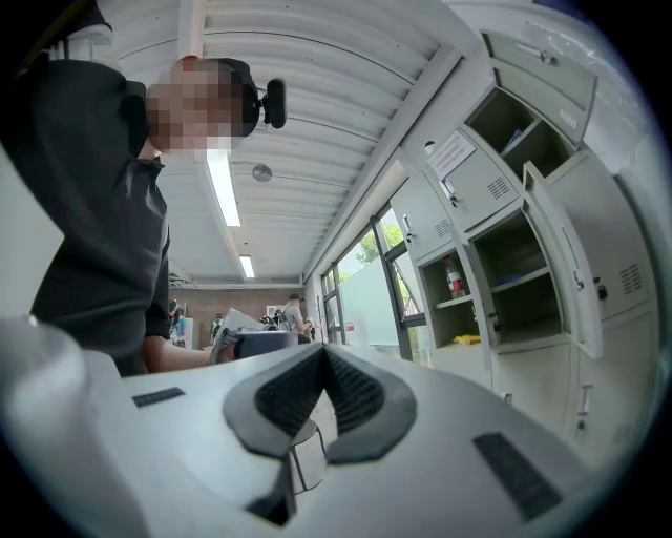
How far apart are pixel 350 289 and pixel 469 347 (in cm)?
275.7

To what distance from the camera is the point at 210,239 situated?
267.6cm

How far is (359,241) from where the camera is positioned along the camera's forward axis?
286.5cm

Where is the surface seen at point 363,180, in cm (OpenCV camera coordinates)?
(41.4, -111.0, 183.5)

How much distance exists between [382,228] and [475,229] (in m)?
1.817

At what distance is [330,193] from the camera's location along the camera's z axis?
7.283ft

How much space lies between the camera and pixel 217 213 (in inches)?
74.72

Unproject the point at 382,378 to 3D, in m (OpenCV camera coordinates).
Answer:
(0.024, 0.052, 0.064)

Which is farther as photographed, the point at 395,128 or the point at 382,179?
the point at 382,179

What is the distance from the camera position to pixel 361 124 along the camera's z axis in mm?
1306

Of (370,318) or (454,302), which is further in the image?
(370,318)

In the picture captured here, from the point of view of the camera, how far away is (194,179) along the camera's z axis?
1.492 metres

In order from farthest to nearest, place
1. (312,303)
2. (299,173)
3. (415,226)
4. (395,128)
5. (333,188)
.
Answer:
(312,303), (333,188), (299,173), (395,128), (415,226)

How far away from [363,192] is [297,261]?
107.66 inches

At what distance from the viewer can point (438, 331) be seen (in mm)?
679

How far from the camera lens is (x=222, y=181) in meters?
1.283

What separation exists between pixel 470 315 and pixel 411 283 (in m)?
1.033
